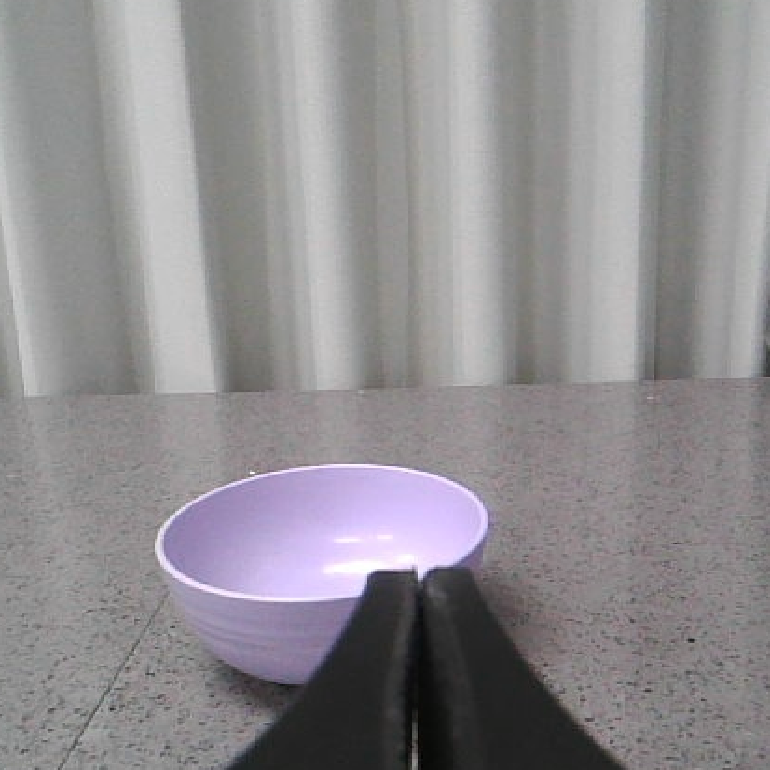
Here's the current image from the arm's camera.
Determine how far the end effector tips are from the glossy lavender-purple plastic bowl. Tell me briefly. The fingertips are 305 mm from the glossy lavender-purple plastic bowl.
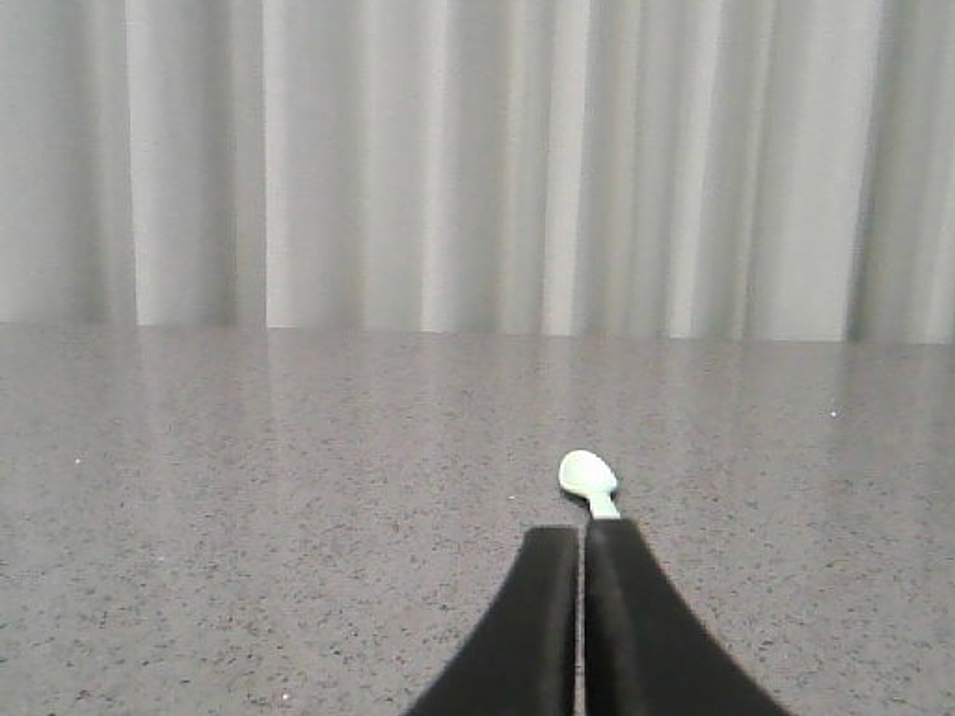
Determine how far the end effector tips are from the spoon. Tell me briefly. The fingertips are 397 mm from the spoon.
